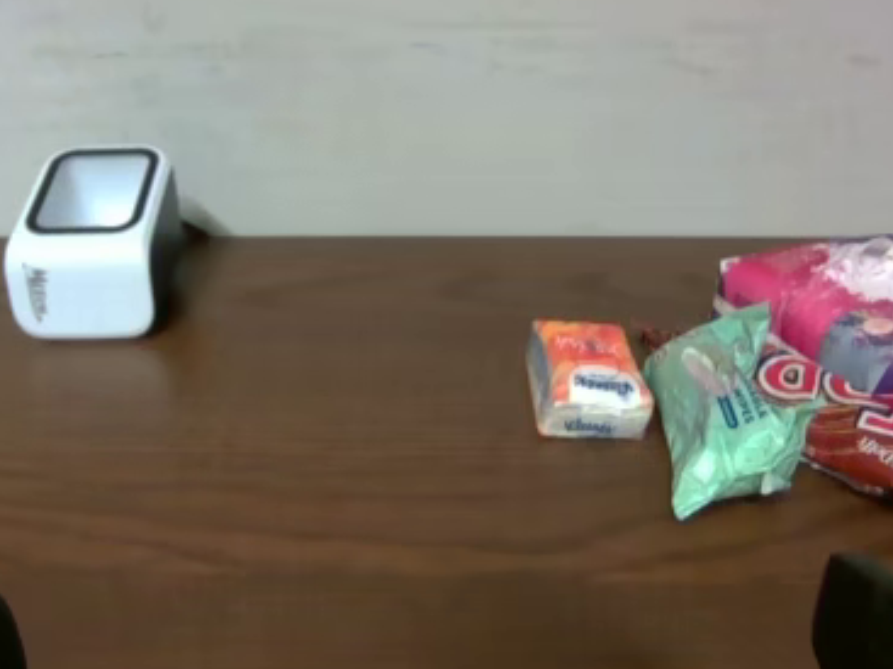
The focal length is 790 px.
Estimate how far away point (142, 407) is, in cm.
42.5
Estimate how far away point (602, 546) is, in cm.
33.1
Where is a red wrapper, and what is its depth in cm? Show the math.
Location: (869, 446)
Edges: (837, 476), (879, 402)
Size in the image = √((879 - 837)² + (476 - 402)²) = 85 px
True size ≈ 3.9 cm
Depth = focal length · true size / size in the image = 790 · 3.9 / 85 = 36.2 cm
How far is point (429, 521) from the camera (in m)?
0.35
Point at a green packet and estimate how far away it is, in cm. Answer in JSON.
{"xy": [733, 434], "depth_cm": 33.5}
